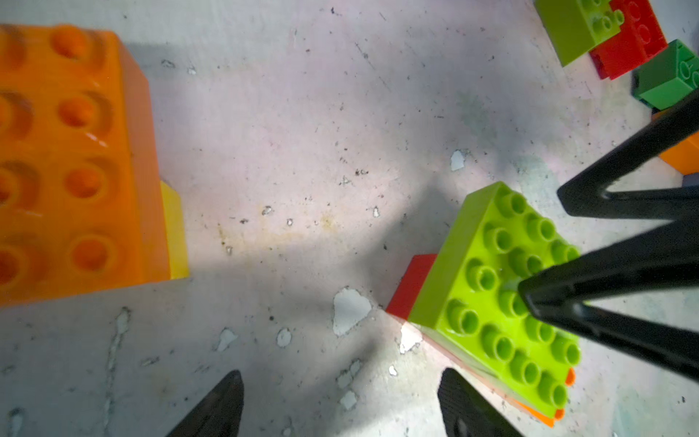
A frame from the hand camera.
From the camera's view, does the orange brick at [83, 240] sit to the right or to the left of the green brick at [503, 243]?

Left.

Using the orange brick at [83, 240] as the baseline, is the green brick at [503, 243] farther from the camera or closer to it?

Farther.

